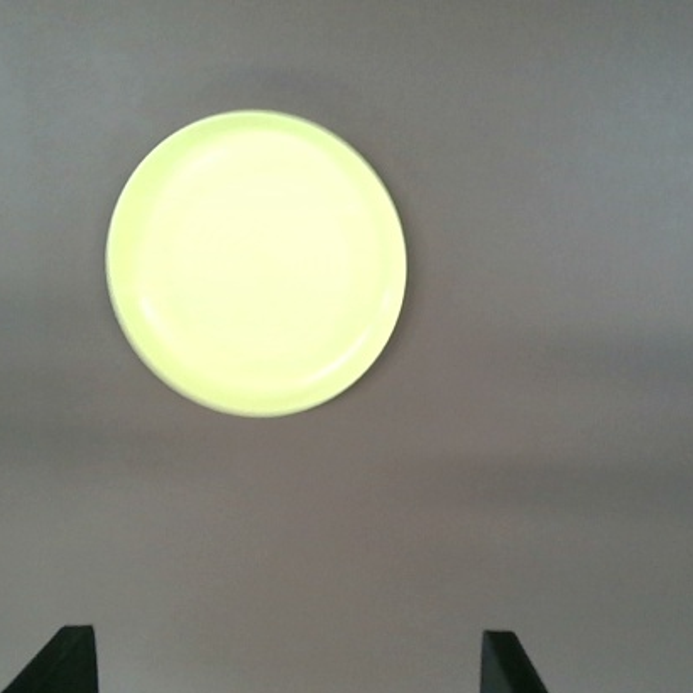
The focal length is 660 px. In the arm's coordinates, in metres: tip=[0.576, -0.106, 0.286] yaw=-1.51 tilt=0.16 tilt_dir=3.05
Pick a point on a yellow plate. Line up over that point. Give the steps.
Yellow plate: at (257, 249)
Where the gripper would land: (327, 383)
Offset right in the image ≈ -0.042 m
Offset up in the image ≈ 0.087 m
Image right, in the arm's axes = (cos(yaw), sin(yaw)) = (cos(-1.51), sin(-1.51)) = (0.061, -0.998)
Image up, in the arm's axes = (-sin(yaw), cos(yaw)) = (0.998, 0.061)
Move = offset right * image right + offset up * image up = -0.042 * (0.061, -0.998) + 0.087 * (0.998, 0.061) = (0.084, 0.047) m
Target = tip + move = (0.576, -0.106) + (0.084, 0.047) = (0.660, -0.059) m
Distance to move = sqrt(0.084^2 + 0.047^2) = 0.096 m
Lined up before the move (within 0.02 m)? 0.096 >= 0.02, so no
